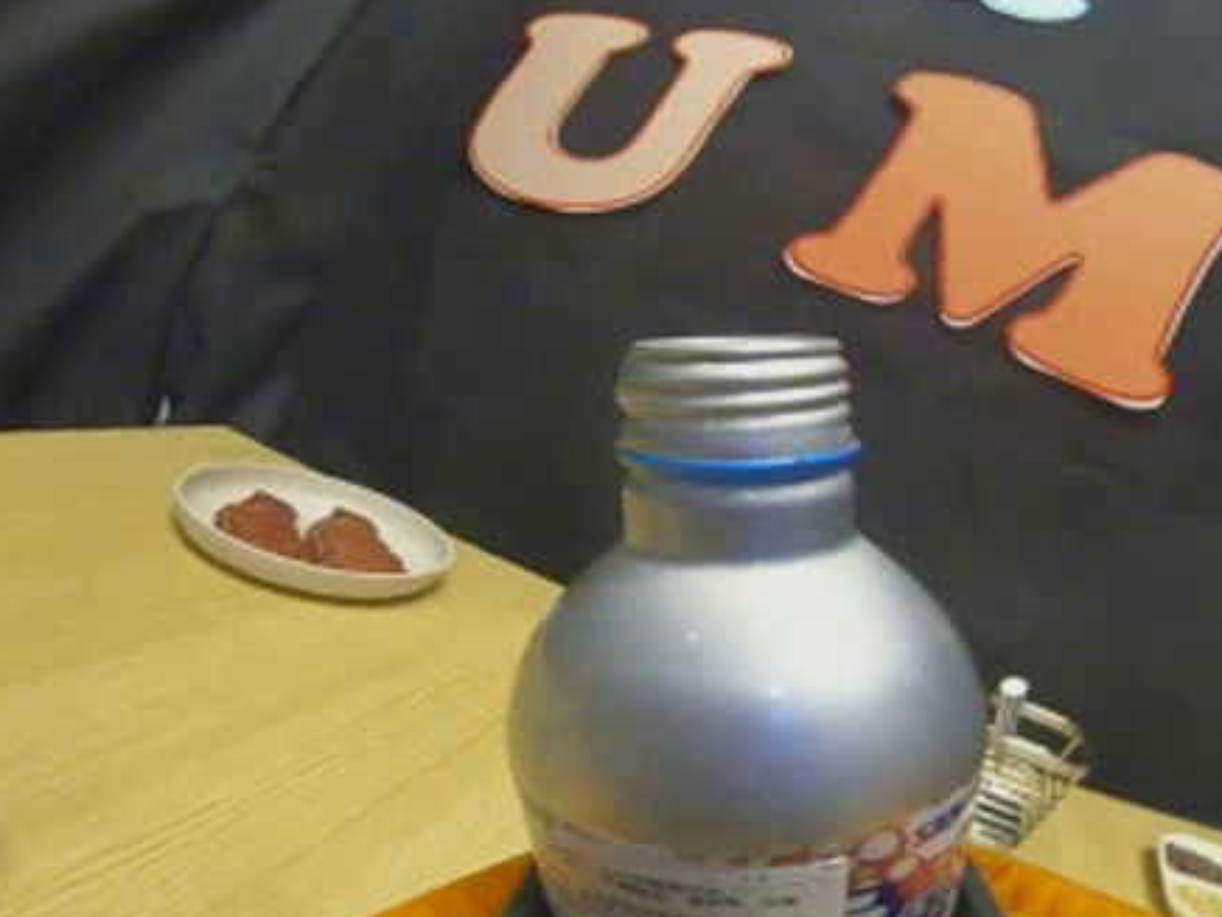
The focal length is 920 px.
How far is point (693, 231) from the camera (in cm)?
85.3
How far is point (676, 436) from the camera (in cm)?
10.4
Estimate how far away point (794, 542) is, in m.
0.108
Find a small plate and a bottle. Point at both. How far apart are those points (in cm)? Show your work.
Small plate: pixel (211, 483), depth: about 60.9 cm
Bottle: pixel (746, 713), depth: about 10.0 cm
Difference across the image: about 39.9 cm
Depth difference = 60.9 - 10.0 = 50.9 cm
Total distance = sqrt(difference across the image^2 + depth difference^2) = sqrt(39.9^2 + 50.9^2) = 64.7 cm
